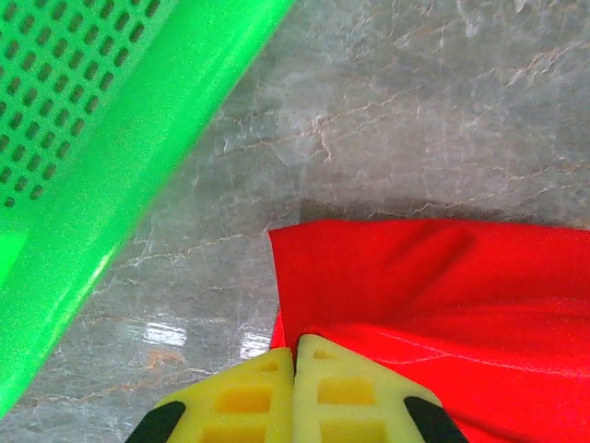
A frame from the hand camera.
### Give the depth of pixel (334, 379) relative to the camera.
Roughly 2.8 in from the viewpoint.

### Tell me the distance from the camera to pixel (155, 230).
It's roughly 6.8 in from the lens.

### does pixel (429, 173) exceed 10 in in distance from the camera
No

### Looking at this photo, what's the depth of pixel (257, 121)?
Around 6.5 in.

### the depth at pixel (495, 47)?
Approximately 6.7 in.

### How far does pixel (371, 285) lie from the point of view of this shot?
Depth: 6.8 in.

### Camera-to-pixel (420, 135) range?
About 6.9 in.

